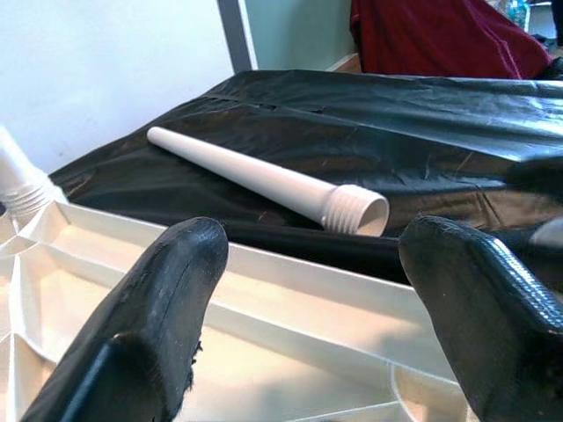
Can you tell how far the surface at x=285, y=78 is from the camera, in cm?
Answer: approximately 79.7 centimetres
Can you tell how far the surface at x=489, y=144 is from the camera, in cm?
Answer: approximately 43.4 centimetres
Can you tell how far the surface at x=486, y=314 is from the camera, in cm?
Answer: approximately 6.6 centimetres
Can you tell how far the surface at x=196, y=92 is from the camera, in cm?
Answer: approximately 87.6 centimetres
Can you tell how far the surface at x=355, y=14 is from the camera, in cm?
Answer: approximately 145.6 centimetres
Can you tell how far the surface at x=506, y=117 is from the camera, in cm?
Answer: approximately 48.5 centimetres
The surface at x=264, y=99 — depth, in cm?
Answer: approximately 72.0 centimetres
